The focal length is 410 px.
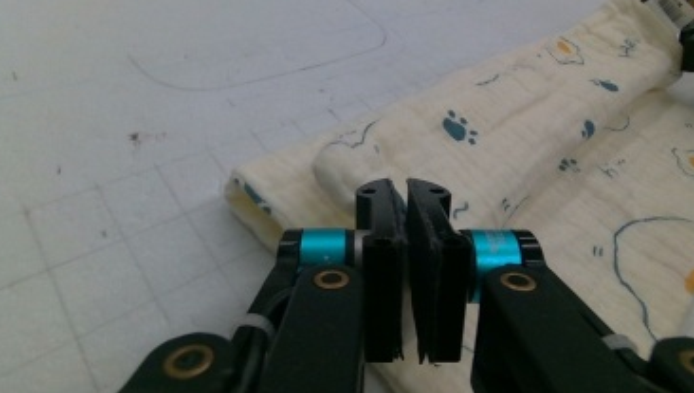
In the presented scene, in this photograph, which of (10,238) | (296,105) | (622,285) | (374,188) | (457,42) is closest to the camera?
(374,188)

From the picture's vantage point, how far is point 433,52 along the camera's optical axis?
25.0 centimetres

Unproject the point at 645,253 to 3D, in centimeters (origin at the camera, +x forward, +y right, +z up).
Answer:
(17.3, 12.9, -2.5)

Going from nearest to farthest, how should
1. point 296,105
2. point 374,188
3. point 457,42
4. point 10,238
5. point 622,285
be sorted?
point 374,188 → point 10,238 → point 622,285 → point 296,105 → point 457,42

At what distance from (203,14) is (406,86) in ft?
0.384

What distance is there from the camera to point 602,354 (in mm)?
53

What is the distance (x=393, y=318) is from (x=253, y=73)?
0.508 ft

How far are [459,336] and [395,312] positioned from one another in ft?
0.044

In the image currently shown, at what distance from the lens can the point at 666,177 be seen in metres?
0.214

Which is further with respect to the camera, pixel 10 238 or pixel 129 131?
pixel 129 131

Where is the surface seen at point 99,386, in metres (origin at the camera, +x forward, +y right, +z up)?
(0.103, -0.061, -0.047)

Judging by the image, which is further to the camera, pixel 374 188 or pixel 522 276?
pixel 374 188

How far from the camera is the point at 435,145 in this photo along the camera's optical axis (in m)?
0.160

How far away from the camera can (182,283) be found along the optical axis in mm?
124

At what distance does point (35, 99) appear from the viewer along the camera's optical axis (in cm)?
15.9

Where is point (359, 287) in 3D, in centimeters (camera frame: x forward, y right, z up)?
(6.8, 0.2, -1.5)

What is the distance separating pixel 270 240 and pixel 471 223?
0.065 m

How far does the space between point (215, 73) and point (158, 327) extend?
123 millimetres

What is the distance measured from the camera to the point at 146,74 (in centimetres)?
18.2

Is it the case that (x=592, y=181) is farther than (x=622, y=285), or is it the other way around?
(x=592, y=181)

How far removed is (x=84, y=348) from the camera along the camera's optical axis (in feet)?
0.353

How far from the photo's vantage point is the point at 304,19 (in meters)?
0.243

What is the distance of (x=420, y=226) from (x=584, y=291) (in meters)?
0.105
